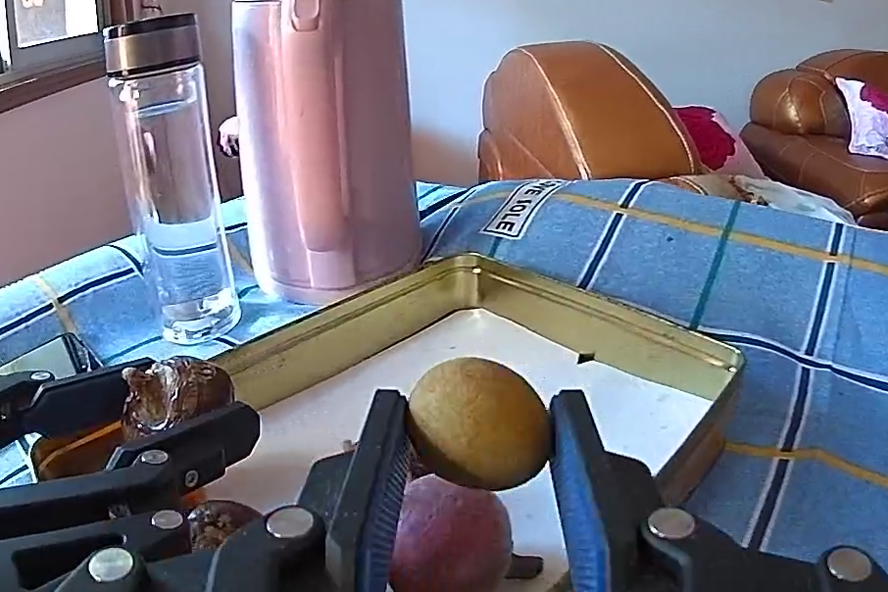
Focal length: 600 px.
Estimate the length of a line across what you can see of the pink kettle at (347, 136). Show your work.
Real size ≈ 12.3 cm
Opposite edges: (240, 145), (411, 132)
Size in pixels = √((411 − 240)² + (145 − 132)²) = 171 px
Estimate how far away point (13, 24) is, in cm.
123.4
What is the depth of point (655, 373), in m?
0.312
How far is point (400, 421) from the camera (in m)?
0.107
